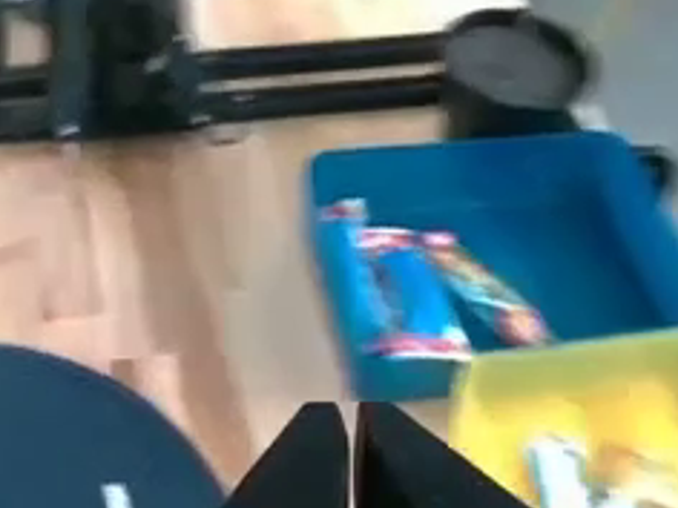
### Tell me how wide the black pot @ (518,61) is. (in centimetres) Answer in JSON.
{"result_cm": 11.7}

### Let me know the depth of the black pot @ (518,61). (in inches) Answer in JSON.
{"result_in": 28.3}

